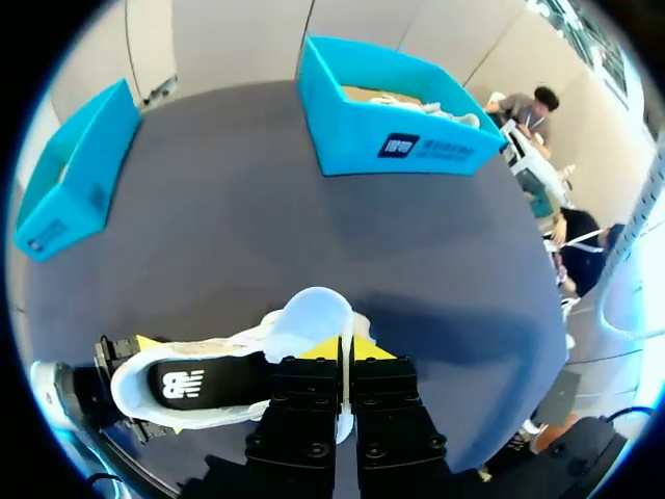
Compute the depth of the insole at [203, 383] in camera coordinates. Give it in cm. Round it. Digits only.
16

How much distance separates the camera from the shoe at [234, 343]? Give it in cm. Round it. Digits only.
20

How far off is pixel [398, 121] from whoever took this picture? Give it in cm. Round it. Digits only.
24

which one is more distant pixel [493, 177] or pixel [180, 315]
pixel [493, 177]

